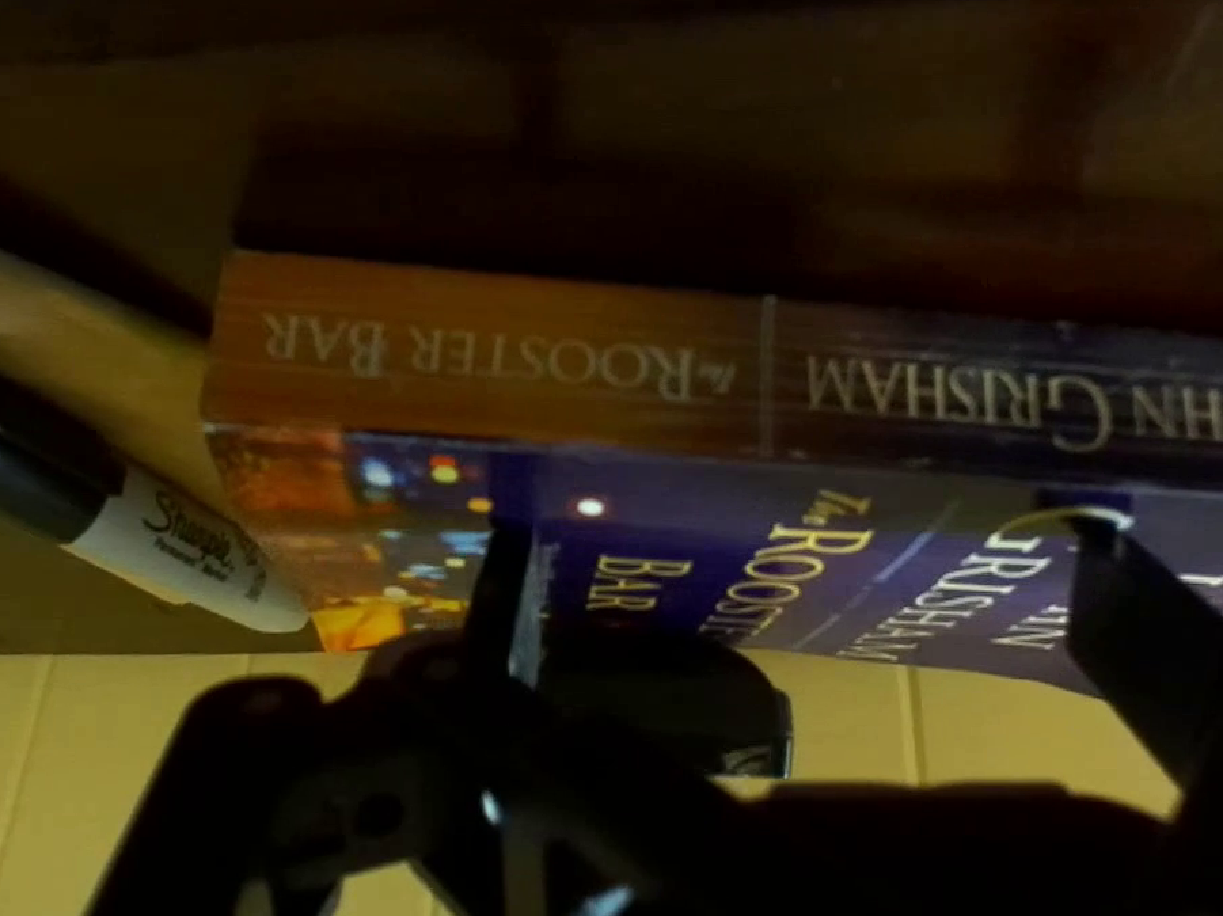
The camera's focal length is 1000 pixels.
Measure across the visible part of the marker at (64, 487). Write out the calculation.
Physical span ≈ 2.1 cm
Endpoints: (39, 534), (95, 431)
Apparent span = sqrt((95 - 39)^2 + (534 - 431)^2) = 117 px
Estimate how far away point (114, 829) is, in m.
0.357
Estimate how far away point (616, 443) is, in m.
0.133
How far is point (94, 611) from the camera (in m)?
0.318
